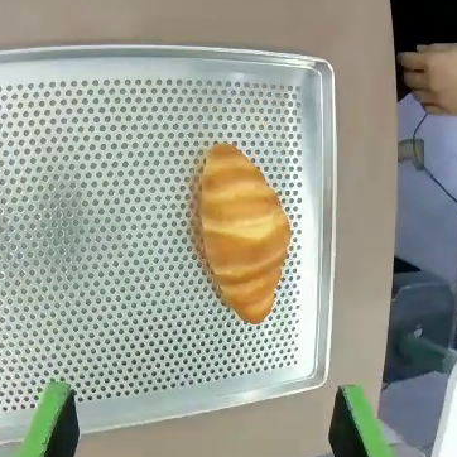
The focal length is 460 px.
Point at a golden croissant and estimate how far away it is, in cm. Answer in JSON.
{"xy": [243, 231], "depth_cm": 32.7}
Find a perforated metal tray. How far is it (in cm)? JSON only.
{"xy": [52, 207], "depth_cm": 32.9}
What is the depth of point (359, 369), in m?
0.452
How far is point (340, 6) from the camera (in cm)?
36.4
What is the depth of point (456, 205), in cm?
162.1
